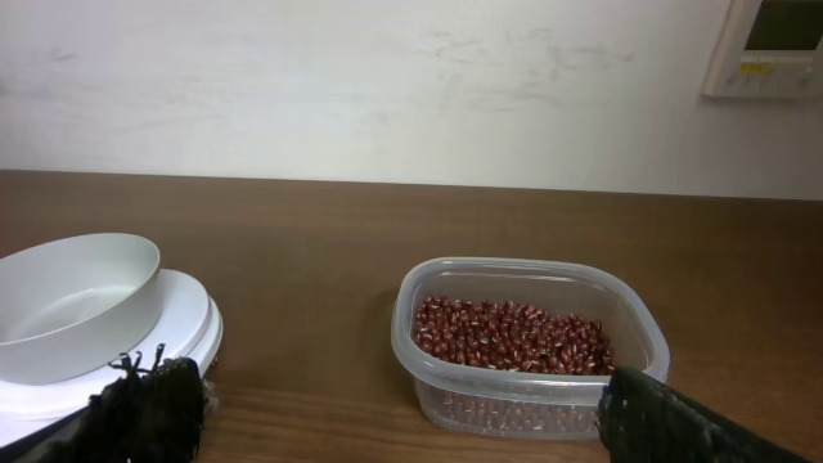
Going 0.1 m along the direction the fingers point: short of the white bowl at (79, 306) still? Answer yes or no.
Yes.

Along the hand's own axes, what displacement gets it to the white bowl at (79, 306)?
Left 0.252 m / down 0.112 m / forward 0.189 m.

